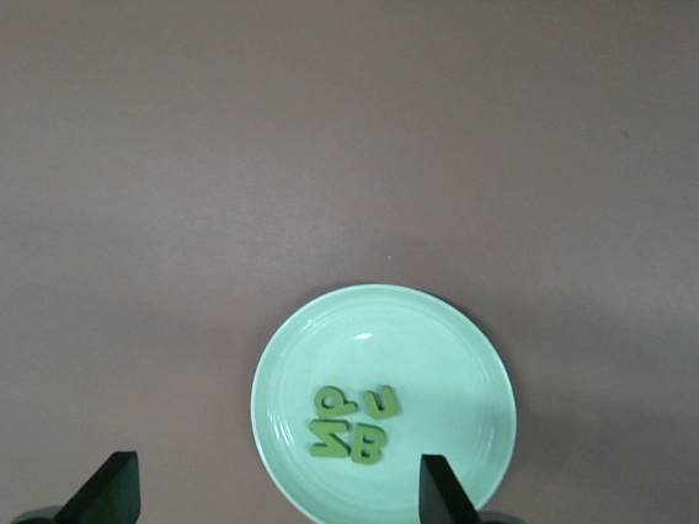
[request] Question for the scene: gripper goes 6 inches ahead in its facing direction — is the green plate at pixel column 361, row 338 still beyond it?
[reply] Yes
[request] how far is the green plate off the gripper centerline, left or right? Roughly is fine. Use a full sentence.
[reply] The horizontal offset in the image from the tool tip to the green plate is 2 inches right.
